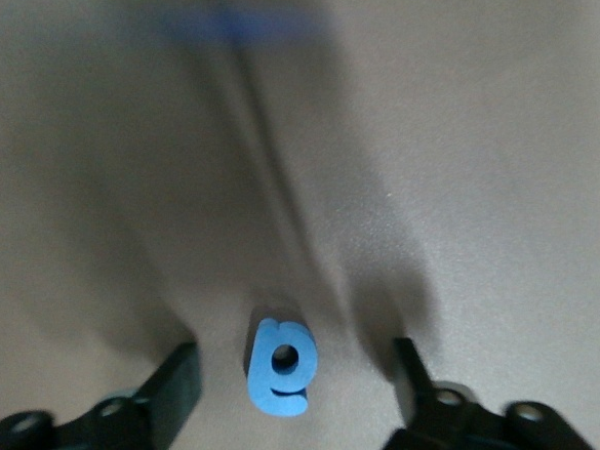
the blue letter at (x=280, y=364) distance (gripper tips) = 0.7 in
